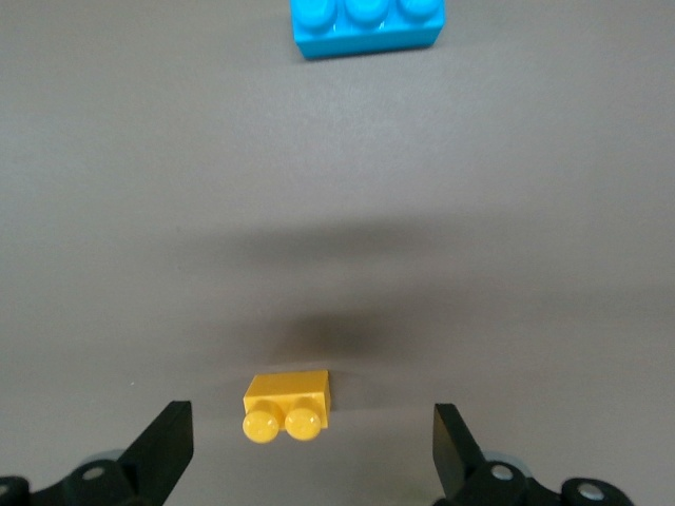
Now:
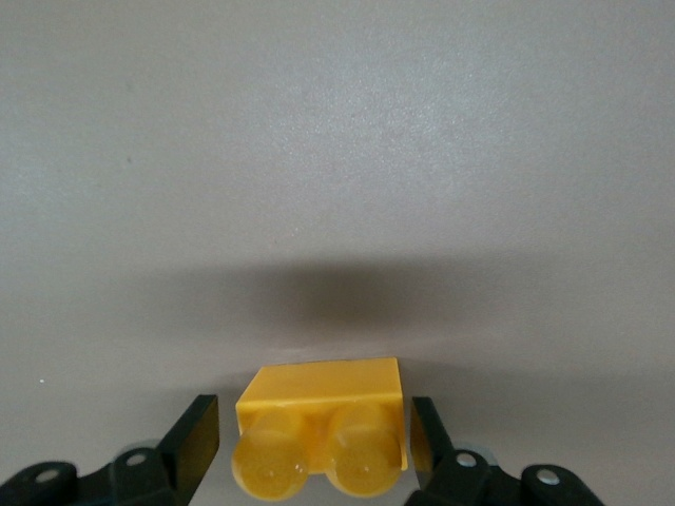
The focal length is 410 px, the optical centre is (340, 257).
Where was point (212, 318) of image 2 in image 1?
[227, 350]
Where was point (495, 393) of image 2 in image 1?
[380, 387]
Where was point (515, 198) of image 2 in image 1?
[387, 289]
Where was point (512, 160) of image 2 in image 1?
[384, 270]
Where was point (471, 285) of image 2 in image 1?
[365, 332]
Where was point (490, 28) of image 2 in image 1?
[371, 203]
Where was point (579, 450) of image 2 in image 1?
[424, 415]
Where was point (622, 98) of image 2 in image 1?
[440, 239]
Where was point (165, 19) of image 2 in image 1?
[196, 194]
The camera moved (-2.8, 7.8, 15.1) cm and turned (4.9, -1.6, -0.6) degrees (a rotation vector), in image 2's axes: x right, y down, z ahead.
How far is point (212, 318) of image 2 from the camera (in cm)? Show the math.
In image 1: (227, 350)
Lens distortion: small
Corrected for the turn = (227, 350) rotated by (-4.9, 1.6, 0.6) degrees = (236, 386)
Parallax in y = 386 - 318 = 68 px
Pixels from centre = 386 - 257 = 129 px
Depth = (focal length · move down - pixels from centre · move ahead) / parallax = (410 · 7.8 - 129 · 15.1) / 68 = (3198 - 1947.9) / 68 = 1250.1 / 68 = 18.4 cm
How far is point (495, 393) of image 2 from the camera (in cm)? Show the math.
In image 1: (380, 387)
Lens distortion: small
Corrected for the turn = (380, 387) rotated by (-4.9, 1.6, 0.6) degrees = (391, 428)
Parallax in x = 391 - 495 = -104 px
Pixels from centre = 391 - 340 = 51 px
Depth = (focal length · move right - pixels from centre · move ahead) / parallax = (410 · (-2.8) - 51 · 15.1) / (-104) = (-1148 - 770.1) / (-104) = -1918.1 / (-104) = 18.4 cm
